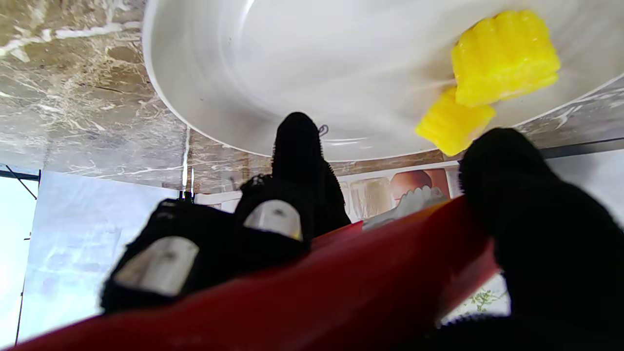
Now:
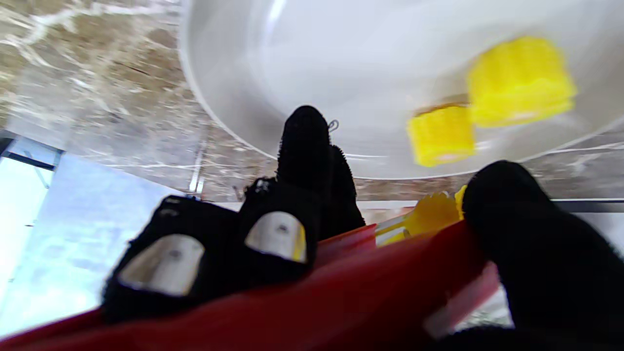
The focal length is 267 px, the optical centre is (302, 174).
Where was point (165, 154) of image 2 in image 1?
[151, 160]
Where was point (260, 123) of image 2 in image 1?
[244, 122]
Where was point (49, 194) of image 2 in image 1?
[39, 207]
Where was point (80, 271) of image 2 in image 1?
[89, 275]
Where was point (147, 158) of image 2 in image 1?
[134, 165]
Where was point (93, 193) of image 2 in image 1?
[85, 197]
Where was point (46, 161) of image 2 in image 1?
[28, 172]
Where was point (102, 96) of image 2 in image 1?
[73, 117]
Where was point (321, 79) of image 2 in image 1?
[301, 75]
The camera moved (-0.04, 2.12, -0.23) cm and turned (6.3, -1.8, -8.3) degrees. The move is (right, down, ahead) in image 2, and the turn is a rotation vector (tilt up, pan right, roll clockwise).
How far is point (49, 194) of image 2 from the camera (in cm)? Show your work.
Same point in image 1: (39, 207)
Lens distortion: small
Corrected for the turn = (39, 207) rotated by (-6.3, 1.8, 8.3) degrees = (48, 198)
Parallax in y = 198 - 194 = 4 px, too small to triangulate
Depth by eye ≈ 275.5 cm
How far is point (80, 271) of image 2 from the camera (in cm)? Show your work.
Same point in image 1: (89, 275)
Lens distortion: small
Corrected for the turn = (89, 275) rotated by (-6.3, 1.8, 8.3) degrees = (79, 274)
Parallax in y = 274 - 271 = 3 px, too small to triangulate
Depth by eye ≈ 231.1 cm
